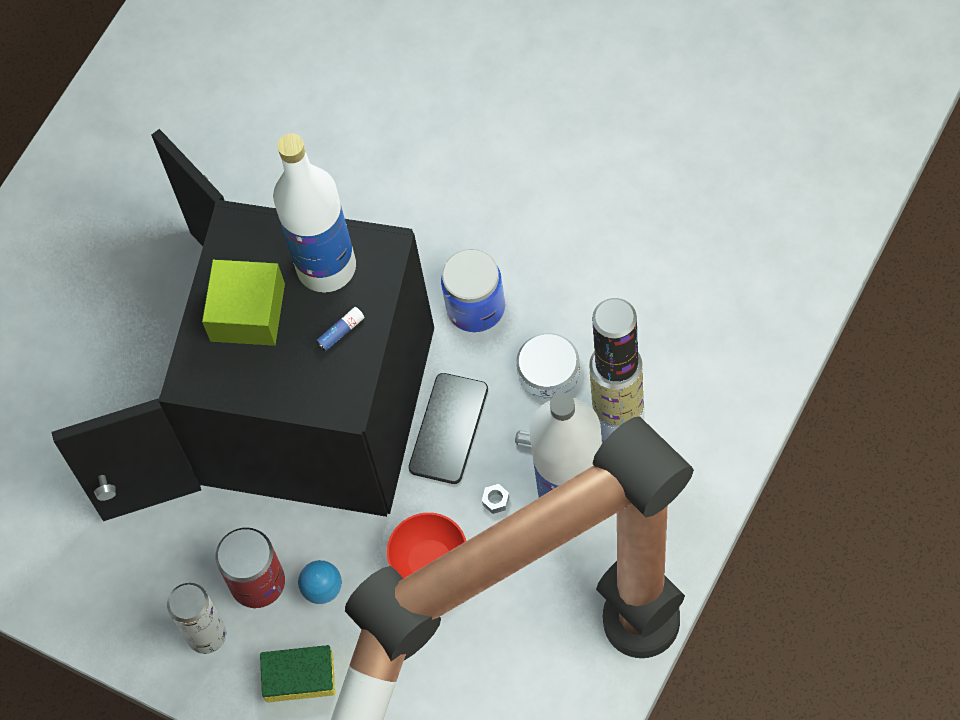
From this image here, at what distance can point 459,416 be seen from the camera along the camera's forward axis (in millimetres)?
3107

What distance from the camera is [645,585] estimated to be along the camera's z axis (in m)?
2.766

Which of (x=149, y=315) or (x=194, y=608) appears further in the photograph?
(x=149, y=315)

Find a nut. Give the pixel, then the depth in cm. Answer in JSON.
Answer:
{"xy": [494, 491], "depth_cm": 305.5}

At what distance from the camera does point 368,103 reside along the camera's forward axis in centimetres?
333.4

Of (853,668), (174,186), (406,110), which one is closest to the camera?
(174,186)

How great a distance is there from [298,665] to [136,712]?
88.4cm

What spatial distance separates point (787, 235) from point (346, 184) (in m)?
0.625

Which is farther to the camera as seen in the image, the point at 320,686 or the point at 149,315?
the point at 149,315

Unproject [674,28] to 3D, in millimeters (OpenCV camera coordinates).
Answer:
(282, -480, 3349)

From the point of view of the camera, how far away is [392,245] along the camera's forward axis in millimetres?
2918

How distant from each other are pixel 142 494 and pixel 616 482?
81.2 centimetres

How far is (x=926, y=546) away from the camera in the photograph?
377.2 centimetres

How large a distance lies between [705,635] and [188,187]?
1.221 m

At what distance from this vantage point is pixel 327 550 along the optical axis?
3.049m

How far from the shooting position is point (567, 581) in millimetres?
3006

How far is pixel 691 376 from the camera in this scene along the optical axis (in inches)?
122.63

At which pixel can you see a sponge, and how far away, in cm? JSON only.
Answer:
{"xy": [297, 673], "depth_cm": 294.9}

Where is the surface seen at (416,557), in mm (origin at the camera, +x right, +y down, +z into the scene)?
(-83, 259, 3031)
